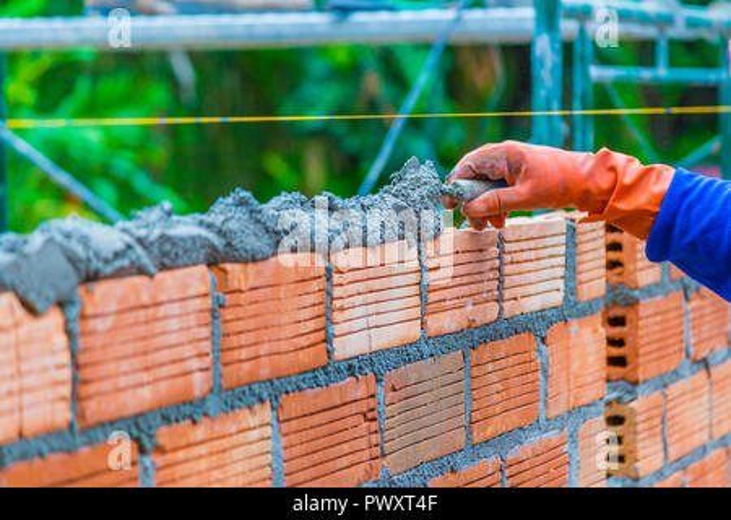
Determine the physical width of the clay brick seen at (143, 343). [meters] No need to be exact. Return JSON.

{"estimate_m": 0.2}

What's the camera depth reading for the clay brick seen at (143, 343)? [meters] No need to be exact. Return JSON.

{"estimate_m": 1.5}

